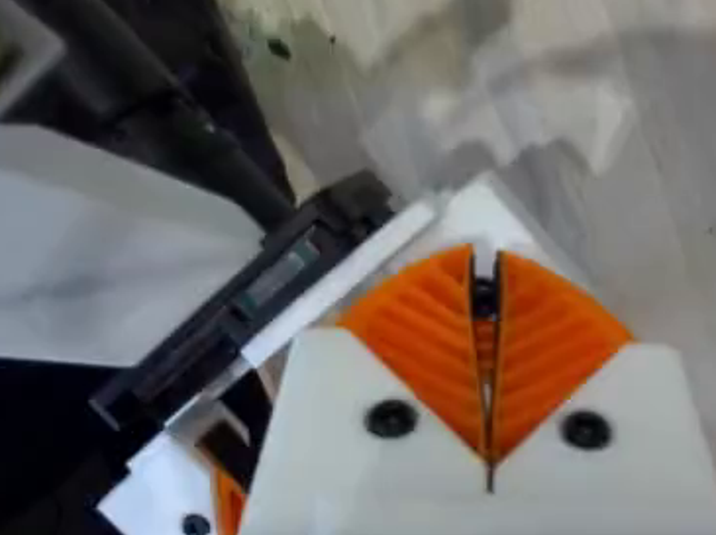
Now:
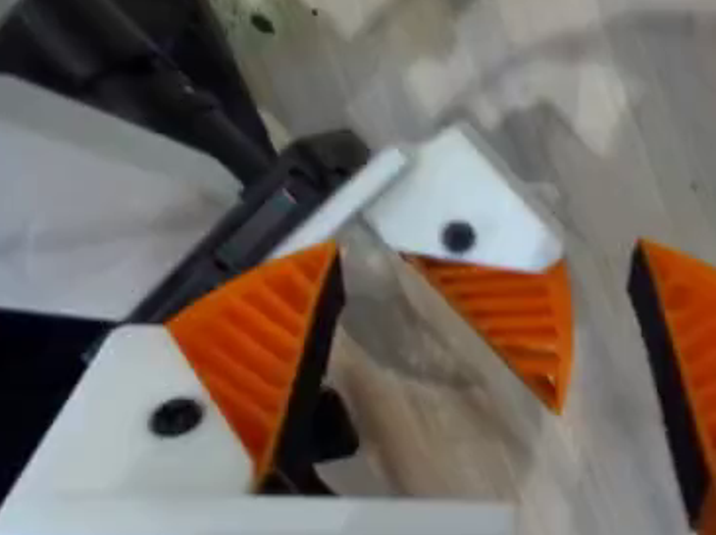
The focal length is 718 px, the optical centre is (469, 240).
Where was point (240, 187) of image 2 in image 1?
[261, 234]
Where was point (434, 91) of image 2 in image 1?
[449, 123]
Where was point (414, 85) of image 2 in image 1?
[430, 117]
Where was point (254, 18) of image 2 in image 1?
[270, 44]
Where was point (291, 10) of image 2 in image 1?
[308, 37]
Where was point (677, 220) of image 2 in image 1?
[692, 264]
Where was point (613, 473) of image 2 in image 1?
hidden
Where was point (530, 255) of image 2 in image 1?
moved
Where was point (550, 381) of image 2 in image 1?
moved
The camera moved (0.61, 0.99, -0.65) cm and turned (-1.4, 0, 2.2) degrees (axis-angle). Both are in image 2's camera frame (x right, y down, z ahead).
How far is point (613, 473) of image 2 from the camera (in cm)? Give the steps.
Match in image 1: hidden, so can't triangulate
Depth ≈ 42.3 cm
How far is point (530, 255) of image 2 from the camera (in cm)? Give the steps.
Match in image 1: it moved, so can't triangulate
Depth ≈ 21.8 cm
